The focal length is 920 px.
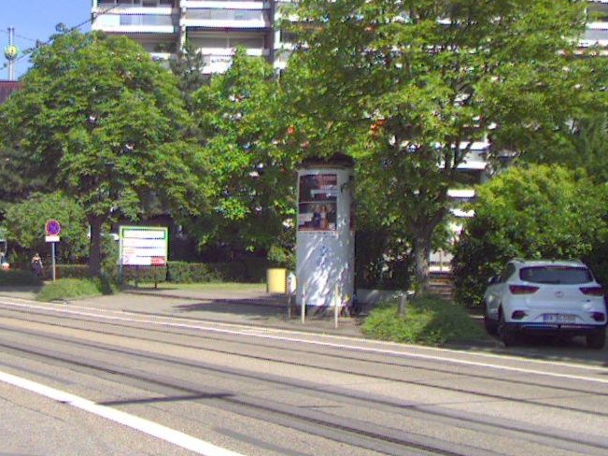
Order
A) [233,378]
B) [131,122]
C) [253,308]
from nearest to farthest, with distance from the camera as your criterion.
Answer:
[233,378], [253,308], [131,122]

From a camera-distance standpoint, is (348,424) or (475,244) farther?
(475,244)

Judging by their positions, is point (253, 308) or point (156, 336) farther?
point (253, 308)

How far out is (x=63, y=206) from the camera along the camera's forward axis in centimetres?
5240

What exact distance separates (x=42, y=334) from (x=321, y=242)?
1046 centimetres

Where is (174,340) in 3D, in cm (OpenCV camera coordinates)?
(-225, 188, 1591)

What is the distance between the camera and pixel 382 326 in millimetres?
20121

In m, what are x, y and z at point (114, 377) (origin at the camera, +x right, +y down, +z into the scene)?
(-2.24, 1.71, 10.73)

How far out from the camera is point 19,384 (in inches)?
387

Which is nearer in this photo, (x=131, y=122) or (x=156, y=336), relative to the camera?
(x=156, y=336)

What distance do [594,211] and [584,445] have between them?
2230cm

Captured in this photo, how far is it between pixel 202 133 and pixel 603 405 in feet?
147

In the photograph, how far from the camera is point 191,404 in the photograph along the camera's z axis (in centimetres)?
902

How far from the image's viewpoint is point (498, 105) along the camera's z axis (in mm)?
20868

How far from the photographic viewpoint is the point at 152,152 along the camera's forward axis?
36.1 m

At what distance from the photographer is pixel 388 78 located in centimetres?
2411

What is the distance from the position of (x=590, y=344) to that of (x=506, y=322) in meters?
1.43

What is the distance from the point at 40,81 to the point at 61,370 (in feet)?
90.7

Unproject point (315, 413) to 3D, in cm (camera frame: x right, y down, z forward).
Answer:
(8, 167, 881)

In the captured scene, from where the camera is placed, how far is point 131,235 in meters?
47.9

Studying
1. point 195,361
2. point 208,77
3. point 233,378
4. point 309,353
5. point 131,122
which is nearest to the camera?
point 233,378

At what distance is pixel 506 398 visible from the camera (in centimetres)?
1020

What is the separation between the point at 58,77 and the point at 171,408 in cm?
2969
